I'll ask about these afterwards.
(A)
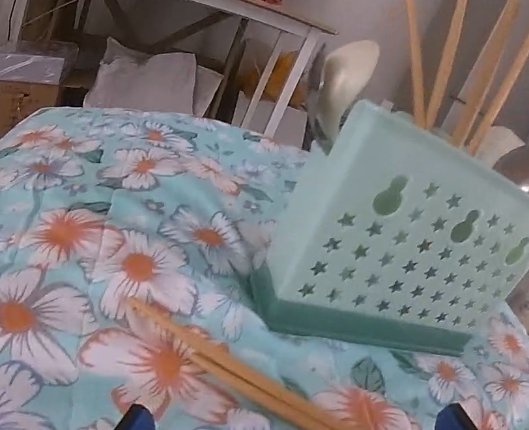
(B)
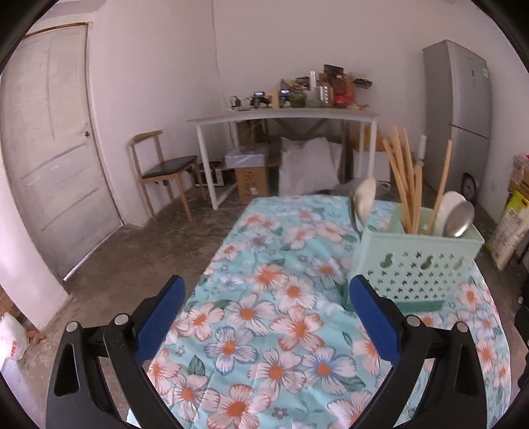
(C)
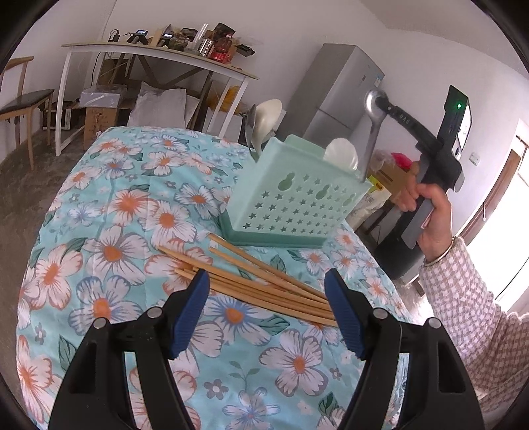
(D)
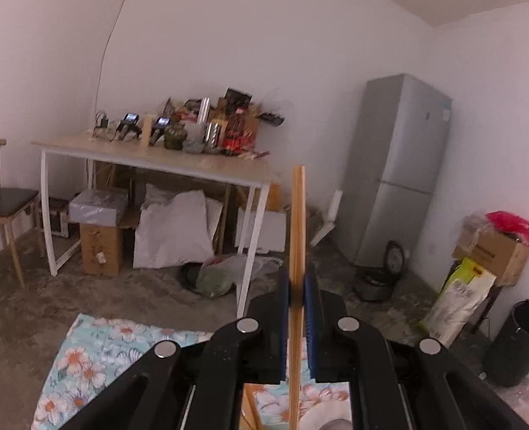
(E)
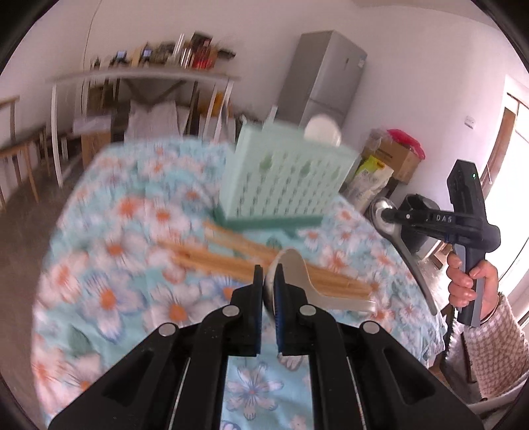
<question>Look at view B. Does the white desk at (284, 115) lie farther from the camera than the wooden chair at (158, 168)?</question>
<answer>nope</answer>
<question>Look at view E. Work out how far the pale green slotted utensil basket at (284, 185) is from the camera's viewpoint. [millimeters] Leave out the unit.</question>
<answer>256</answer>
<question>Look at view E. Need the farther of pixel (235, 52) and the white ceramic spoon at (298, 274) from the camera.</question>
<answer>pixel (235, 52)</answer>
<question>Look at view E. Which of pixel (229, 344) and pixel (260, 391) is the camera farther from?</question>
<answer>pixel (260, 391)</answer>
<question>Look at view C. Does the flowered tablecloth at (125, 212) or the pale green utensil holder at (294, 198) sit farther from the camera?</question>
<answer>pale green utensil holder</answer>
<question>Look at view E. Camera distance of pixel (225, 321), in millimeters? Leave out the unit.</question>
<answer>70</answer>
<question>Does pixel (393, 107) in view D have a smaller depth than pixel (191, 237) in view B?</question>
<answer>nope</answer>
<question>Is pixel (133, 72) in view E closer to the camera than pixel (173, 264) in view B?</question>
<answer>yep</answer>
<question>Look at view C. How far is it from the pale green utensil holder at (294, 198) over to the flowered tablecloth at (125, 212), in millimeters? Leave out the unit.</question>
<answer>193</answer>
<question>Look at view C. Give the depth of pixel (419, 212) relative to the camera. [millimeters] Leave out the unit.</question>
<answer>201</answer>
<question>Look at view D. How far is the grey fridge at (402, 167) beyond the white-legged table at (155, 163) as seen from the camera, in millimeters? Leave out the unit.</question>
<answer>754</answer>
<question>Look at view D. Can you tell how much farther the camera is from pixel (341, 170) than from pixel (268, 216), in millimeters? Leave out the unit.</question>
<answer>318</answer>
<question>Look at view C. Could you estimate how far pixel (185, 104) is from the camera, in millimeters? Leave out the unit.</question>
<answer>1285</answer>
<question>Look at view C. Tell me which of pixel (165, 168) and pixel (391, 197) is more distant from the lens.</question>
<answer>pixel (391, 197)</answer>
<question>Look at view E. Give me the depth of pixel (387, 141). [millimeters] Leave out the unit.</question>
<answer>1369</answer>
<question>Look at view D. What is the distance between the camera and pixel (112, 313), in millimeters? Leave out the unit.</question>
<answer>1035</answer>
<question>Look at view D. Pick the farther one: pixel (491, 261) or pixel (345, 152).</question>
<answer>pixel (345, 152)</answer>
